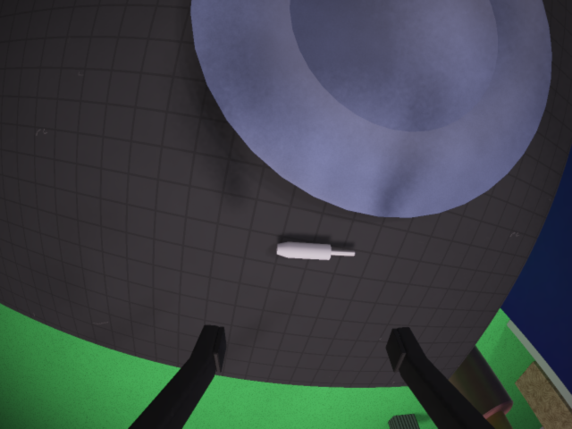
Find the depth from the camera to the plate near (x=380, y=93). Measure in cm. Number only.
16.0
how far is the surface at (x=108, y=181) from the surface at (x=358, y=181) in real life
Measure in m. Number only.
0.163
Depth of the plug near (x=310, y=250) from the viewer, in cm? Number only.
19.0
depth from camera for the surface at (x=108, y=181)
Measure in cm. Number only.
17.4
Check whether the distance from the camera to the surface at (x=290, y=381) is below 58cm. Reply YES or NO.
YES
